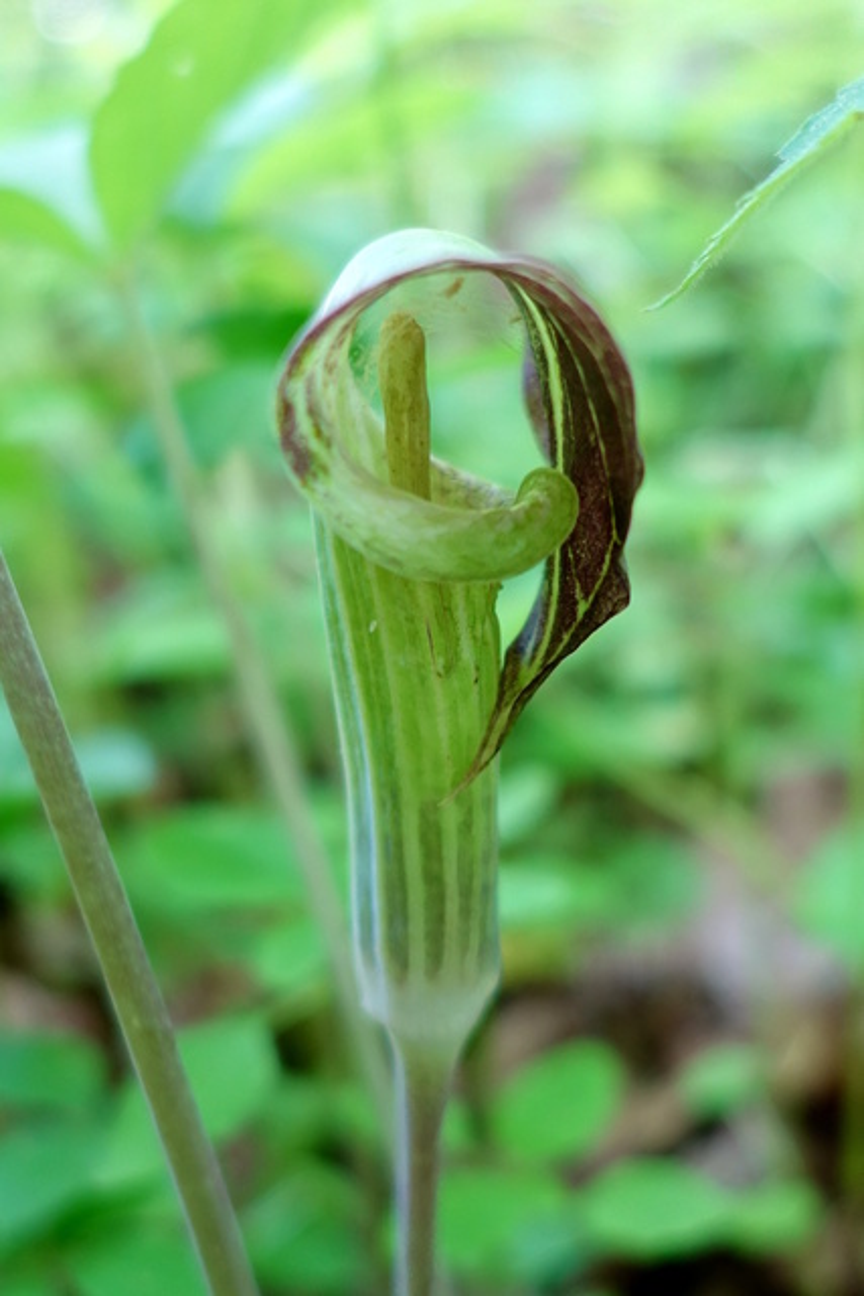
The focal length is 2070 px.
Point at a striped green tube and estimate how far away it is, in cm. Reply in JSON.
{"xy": [415, 788], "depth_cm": 21.9}
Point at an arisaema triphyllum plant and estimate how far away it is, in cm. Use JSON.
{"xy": [448, 626], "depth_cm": 21.5}
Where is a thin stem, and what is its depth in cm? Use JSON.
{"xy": [260, 699], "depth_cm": 32.6}
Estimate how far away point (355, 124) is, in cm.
44.8
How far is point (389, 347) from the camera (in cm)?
21.3
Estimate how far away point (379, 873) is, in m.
0.226
